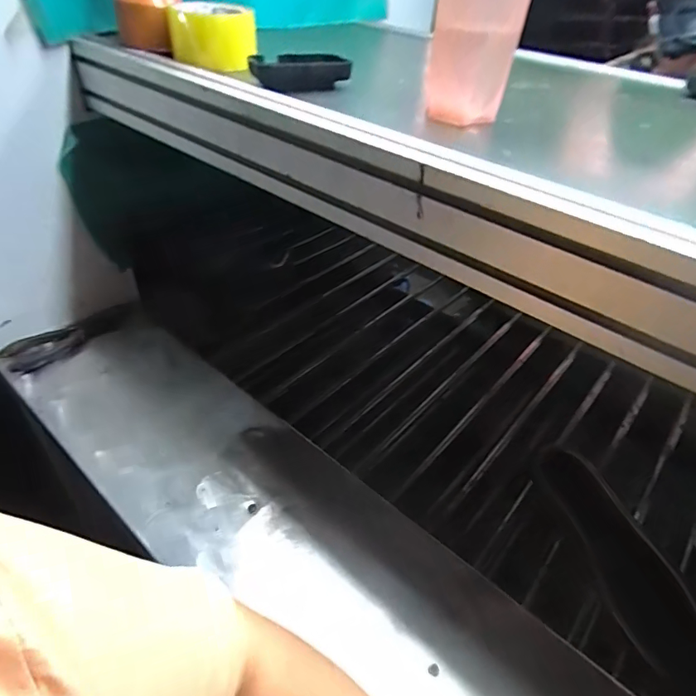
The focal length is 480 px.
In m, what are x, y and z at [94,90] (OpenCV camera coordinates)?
(-0.322, -0.326, 0.603)

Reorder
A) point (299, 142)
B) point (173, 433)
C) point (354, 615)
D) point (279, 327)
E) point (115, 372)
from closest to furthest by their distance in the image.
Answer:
1. point (299, 142)
2. point (354, 615)
3. point (173, 433)
4. point (115, 372)
5. point (279, 327)

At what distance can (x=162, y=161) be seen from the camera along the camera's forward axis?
0.615m

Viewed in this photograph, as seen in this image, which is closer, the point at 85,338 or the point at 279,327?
the point at 85,338

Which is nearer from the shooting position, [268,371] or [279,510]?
[279,510]

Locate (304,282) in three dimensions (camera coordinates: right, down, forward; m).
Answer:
(-0.092, -0.138, 1.006)

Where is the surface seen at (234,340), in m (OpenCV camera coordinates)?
(-0.209, -0.013, 0.875)

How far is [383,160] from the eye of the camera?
1.198 ft

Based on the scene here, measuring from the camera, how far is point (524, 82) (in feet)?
1.977

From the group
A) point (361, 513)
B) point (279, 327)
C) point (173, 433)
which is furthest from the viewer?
point (279, 327)

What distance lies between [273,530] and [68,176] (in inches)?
24.55

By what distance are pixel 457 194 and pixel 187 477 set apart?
463 millimetres

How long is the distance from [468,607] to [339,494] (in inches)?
7.31

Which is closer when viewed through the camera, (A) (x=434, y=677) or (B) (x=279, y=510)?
(A) (x=434, y=677)

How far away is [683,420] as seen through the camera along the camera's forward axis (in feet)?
2.505

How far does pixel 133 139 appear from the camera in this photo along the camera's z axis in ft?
1.986

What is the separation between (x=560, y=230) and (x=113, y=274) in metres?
0.721

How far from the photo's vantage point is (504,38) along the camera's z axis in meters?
0.403

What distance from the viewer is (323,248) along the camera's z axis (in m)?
1.113

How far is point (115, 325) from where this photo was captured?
809 mm

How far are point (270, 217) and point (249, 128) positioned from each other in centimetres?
61.3

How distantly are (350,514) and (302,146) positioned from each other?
15.88 inches

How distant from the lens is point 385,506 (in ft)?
1.853
